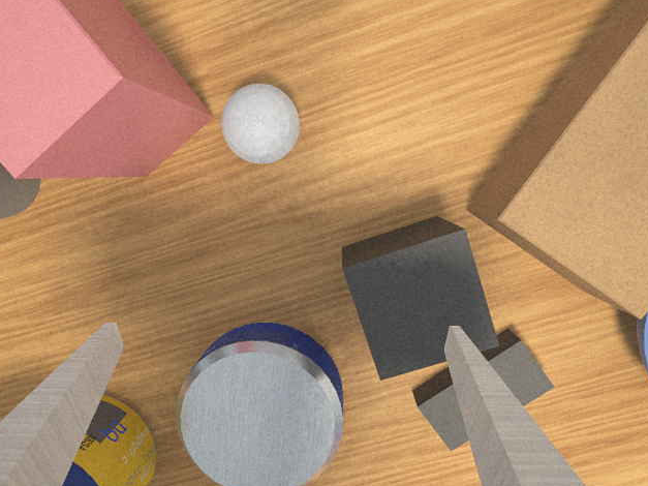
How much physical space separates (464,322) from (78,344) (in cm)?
21.3

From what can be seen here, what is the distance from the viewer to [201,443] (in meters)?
0.21

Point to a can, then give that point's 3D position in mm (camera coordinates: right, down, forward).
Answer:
(261,408), at (-30, 81, 209)

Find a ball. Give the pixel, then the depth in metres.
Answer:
(260,123), 0.185 metres

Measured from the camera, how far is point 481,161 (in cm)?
21.9

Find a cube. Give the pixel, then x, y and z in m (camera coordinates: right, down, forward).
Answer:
[417, 294], at (0.039, 0.021, 0.178)

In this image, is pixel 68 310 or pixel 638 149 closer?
pixel 638 149

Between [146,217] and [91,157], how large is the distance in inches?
2.90

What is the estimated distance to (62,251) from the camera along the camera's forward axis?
23.6cm

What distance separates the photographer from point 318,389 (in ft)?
0.68

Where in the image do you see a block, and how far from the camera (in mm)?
(510, 368), 218 mm

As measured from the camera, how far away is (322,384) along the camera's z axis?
206mm

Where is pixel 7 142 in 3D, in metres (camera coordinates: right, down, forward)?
(-0.099, -0.032, 0.132)

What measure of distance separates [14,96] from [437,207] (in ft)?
0.60

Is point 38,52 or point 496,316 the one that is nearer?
point 38,52

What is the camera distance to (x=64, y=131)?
0.433 feet

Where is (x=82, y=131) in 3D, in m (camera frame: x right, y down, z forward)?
(-0.079, -0.037, 0.139)

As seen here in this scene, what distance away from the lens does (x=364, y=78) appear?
0.21 m

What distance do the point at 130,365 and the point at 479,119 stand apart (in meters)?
0.23

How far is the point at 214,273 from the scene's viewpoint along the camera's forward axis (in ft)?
0.77

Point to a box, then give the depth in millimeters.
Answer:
[83,90], 129 millimeters
